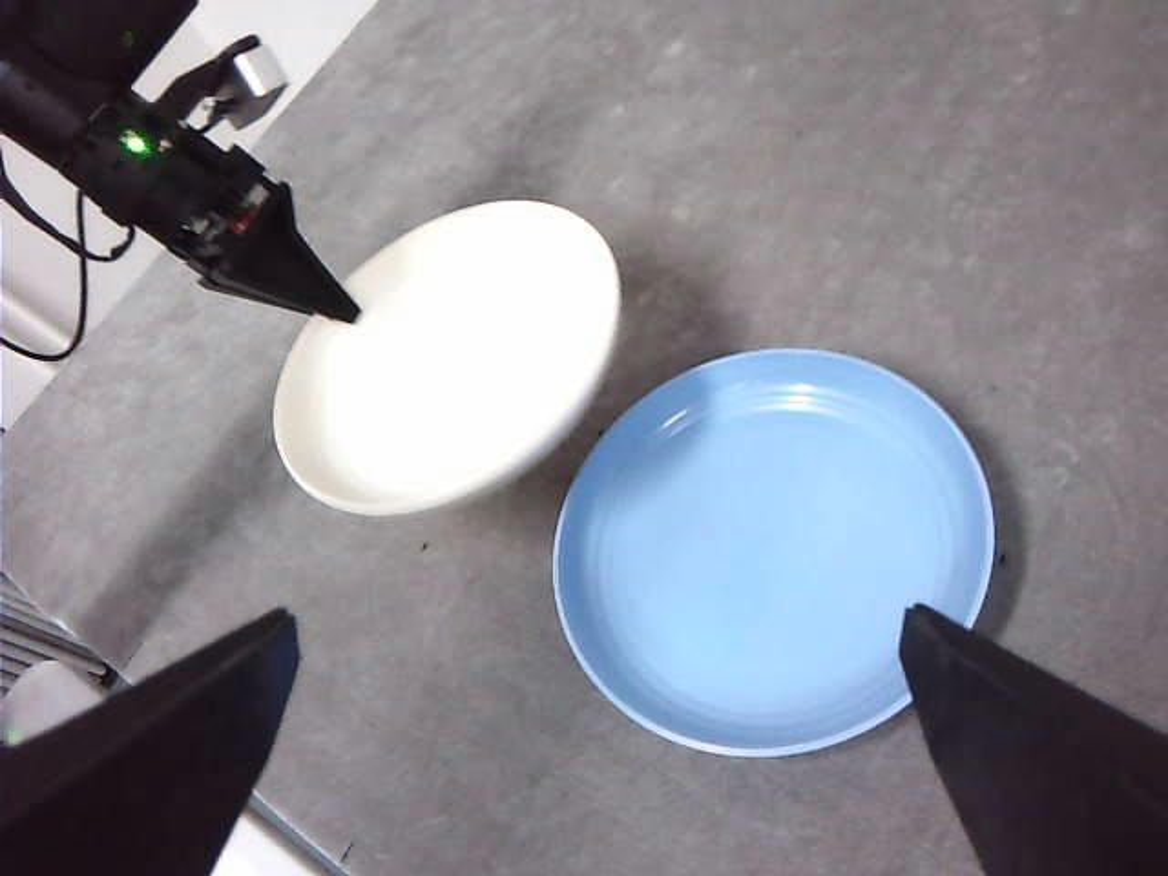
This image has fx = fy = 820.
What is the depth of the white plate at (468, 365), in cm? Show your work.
Physical size ≈ 19.2 cm
Edge pixels: (288, 469), (610, 254)
Apparent size = sqrt((610 - 288)^2 + (469 - 254)^2) = 387 px
Distance = focal length * physical size / apparent size = 820 * 19.2 / 387 = 40.7 cm
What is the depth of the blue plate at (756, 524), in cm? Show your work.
Physical size ≈ 19.5 cm
Edge pixels: (636, 719), (904, 382)
Apparent size = sqrt((904 - 636)^2 + (719 - 382)^2) = 431 px
Distance = focal length * physical size / apparent size = 820 * 19.5 / 431 = 37.1 cm
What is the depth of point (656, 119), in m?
0.604
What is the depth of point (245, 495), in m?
0.558
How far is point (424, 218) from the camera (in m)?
0.651
